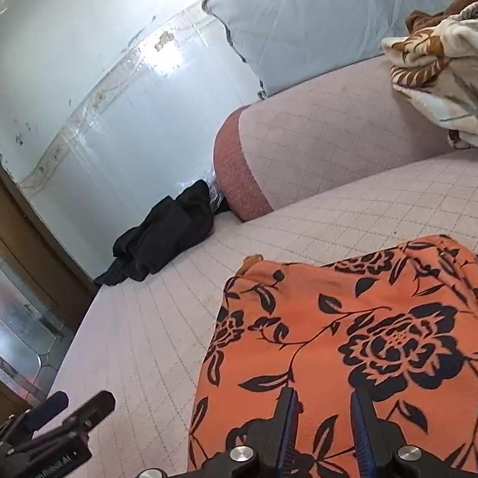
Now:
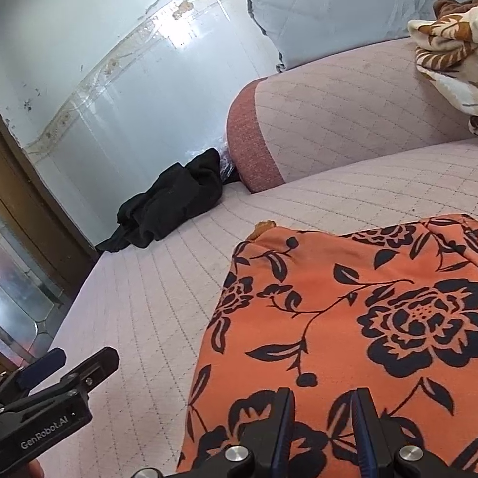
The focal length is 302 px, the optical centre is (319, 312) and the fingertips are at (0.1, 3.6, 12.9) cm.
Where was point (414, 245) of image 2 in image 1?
[392, 271]
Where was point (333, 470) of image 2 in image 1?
out of view
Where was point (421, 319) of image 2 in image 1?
[397, 345]
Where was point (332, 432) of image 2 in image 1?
[317, 455]
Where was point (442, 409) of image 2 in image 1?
[417, 429]
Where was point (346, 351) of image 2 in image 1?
[329, 379]
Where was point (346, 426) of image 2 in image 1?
[330, 449]
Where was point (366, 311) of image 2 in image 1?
[347, 340]
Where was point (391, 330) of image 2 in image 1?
[370, 357]
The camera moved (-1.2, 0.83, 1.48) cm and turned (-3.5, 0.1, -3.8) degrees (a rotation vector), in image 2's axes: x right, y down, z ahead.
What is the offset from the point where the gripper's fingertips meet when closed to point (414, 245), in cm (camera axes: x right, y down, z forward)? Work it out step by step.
In image 1: (392, 271)
Lens distortion: too large to triangulate
Estimated depth ≈ 23.0 cm
Right of the camera ≈ 7.6 cm
Down from the camera ≈ -5.4 cm
Offset = (right, down, depth) - fingertips = (7.6, -5.4, 23.0) - (0.1, 3.6, 12.9) = (7.5, -9.0, 10.1) cm
Would closing now pinch that exact spot? no
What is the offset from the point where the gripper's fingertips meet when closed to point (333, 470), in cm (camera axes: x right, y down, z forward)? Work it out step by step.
In image 1: out of view, so can't triangulate
Estimated depth ≈ 12.0 cm
Right of the camera ≈ 0.6 cm
Down from the camera ≈ 7.0 cm
Offset = (right, down, depth) - fingertips = (0.6, 7.0, 12.0) - (0.1, 3.6, 12.9) = (0.5, 3.4, -0.9) cm
Would closing now pinch that exact spot? no
